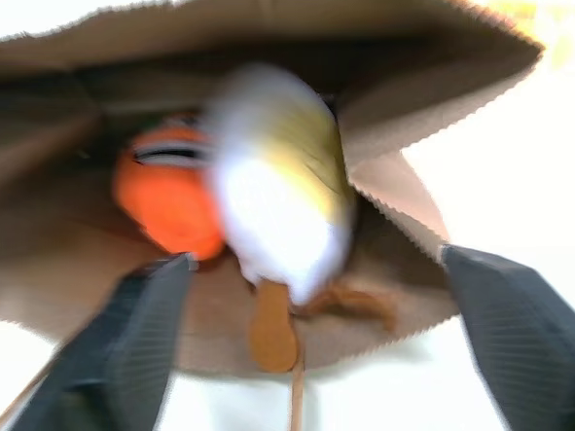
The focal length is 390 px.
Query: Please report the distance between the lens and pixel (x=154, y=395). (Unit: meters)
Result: Maybe 0.072 m.
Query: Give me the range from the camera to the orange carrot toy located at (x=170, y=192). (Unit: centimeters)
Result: Maybe 16.0 cm.
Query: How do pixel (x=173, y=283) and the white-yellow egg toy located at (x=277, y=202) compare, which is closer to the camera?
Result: Pixel (x=173, y=283) is in front.
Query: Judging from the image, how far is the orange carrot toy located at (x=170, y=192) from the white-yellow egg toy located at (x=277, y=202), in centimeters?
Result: Straight line: 5.3 cm.
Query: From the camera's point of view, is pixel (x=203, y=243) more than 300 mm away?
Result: no
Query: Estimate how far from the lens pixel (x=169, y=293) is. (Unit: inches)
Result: 3.3 in.
